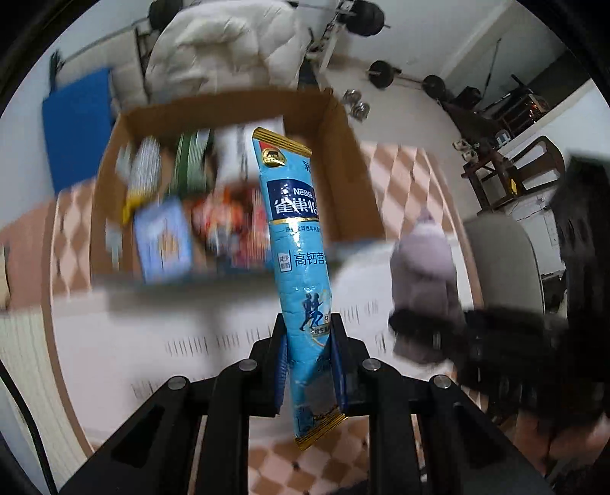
What's the range from the camera to point 461,112?
Answer: It's 190.3 centimeters away.
Please tell me the depth of point 164,326 as seen from the camera.
Answer: 26.8 centimeters or so.
How far does point 331,235 lie from the point of view of this shot?
Answer: Depth: 35.4 centimeters.
Estimate the distance between the camera and point 183,392.
Answer: I'd estimate 5.9 centimeters.
Does point 223,344 lie farther from the camera than point 339,303?
Answer: No
